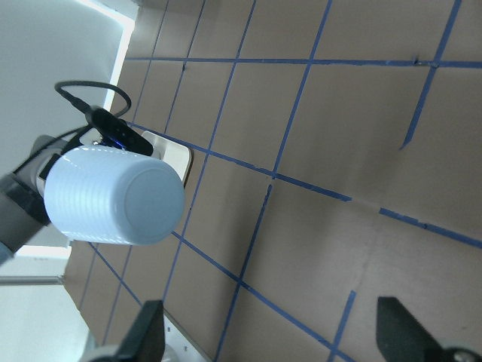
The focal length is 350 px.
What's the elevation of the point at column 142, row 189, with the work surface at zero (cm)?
40.1 centimeters

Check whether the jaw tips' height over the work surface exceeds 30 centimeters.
yes

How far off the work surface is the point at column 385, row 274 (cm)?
0.0 centimeters

